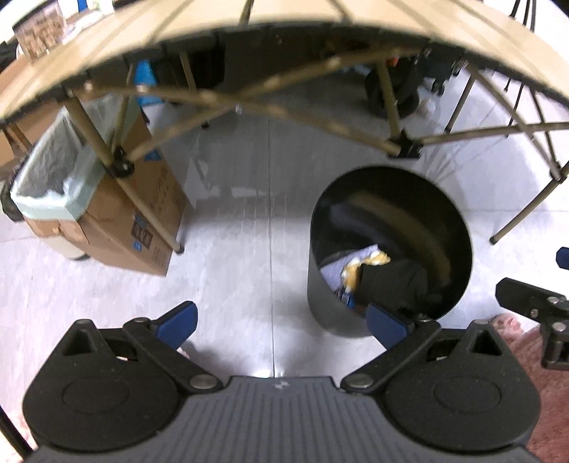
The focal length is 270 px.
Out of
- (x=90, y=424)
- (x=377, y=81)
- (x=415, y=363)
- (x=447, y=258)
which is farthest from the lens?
(x=377, y=81)

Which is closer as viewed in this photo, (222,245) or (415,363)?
(415,363)

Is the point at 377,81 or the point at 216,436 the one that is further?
the point at 377,81

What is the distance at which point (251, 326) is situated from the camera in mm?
523

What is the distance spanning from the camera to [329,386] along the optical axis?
0.190 ft

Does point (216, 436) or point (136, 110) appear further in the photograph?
point (136, 110)

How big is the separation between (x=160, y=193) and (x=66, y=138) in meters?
0.27

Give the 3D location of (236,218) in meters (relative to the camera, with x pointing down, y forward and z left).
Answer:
(-0.049, 0.628, 0.110)

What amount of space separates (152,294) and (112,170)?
0.34 m

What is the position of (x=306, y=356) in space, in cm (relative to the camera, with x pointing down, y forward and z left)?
(23.3, 49.2, -4.7)

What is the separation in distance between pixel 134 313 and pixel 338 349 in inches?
18.21

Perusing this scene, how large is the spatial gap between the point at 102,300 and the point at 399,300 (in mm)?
656

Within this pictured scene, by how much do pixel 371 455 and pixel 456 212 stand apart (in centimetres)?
35.6

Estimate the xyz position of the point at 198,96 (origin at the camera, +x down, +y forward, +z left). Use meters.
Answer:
(-0.140, 0.225, 0.083)

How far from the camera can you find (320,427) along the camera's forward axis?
0.04m

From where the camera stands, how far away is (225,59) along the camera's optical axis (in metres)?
0.97

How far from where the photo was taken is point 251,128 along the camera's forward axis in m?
0.76

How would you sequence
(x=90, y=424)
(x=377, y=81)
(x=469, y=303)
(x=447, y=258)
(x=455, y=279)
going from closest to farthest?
1. (x=90, y=424)
2. (x=455, y=279)
3. (x=447, y=258)
4. (x=469, y=303)
5. (x=377, y=81)

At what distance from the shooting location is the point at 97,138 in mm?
265

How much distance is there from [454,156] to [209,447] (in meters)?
0.92

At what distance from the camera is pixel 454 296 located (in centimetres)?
27.2

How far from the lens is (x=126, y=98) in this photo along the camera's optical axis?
32.7 cm

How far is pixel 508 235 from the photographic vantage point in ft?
1.88
